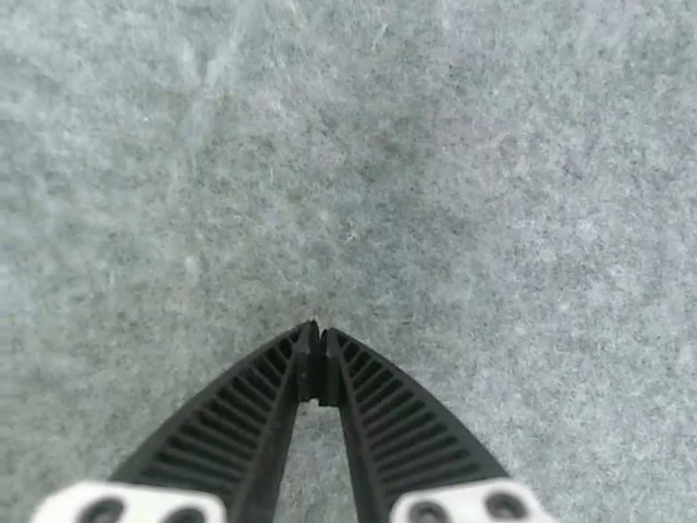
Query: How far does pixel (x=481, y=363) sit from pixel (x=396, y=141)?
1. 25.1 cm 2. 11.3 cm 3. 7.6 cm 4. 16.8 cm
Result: 3.
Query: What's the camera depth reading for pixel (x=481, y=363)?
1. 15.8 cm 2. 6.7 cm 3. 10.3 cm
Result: 1.
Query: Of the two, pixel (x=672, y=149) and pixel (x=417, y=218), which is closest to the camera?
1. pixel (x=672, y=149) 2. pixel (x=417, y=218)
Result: 2.
